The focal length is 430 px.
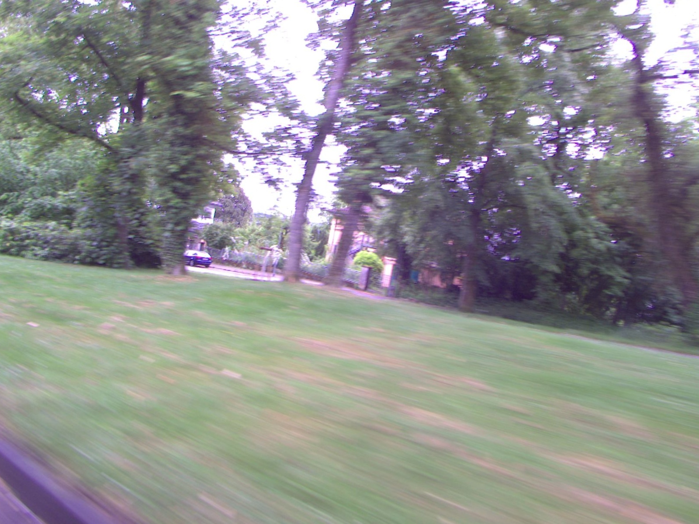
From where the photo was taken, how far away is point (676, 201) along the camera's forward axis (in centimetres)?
1454

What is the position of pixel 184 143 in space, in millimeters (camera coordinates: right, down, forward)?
(-4849, -3331, 12966)

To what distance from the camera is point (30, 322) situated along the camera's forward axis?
598 cm

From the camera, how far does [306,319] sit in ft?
25.5

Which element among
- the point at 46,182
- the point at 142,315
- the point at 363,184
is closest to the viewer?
the point at 142,315

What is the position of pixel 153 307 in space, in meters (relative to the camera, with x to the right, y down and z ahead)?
(-3.51, 0.79, 7.88)

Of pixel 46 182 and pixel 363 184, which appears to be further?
pixel 46 182

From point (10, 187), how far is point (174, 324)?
57.7 ft

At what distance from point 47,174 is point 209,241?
27256 mm

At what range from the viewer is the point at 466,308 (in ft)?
69.5

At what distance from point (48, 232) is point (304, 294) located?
11649mm

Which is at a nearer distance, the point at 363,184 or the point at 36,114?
the point at 363,184

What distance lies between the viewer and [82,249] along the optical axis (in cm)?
1625

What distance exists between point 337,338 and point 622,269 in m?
21.6

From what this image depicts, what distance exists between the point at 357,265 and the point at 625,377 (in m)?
33.4

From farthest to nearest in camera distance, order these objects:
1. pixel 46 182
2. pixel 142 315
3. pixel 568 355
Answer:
pixel 46 182, pixel 142 315, pixel 568 355

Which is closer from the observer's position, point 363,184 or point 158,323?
point 158,323

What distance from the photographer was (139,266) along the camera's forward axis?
61.1 feet

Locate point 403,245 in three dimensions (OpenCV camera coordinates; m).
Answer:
(3.79, -1.10, 30.02)

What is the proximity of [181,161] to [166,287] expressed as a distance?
12.7 feet

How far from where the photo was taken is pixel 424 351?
19.3 ft

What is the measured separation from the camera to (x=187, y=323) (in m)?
6.88

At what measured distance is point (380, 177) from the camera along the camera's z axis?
1163cm
